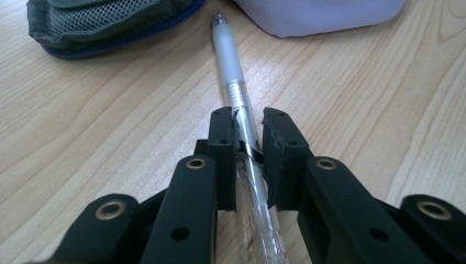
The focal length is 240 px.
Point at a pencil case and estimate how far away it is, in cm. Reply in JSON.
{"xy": [303, 18], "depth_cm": 13.0}
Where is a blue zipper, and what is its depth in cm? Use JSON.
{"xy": [102, 47], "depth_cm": 11.8}
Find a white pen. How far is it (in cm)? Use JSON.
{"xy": [253, 207], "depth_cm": 8.8}
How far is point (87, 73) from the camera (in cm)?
12.6
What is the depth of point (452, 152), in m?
0.12
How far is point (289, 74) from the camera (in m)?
0.13
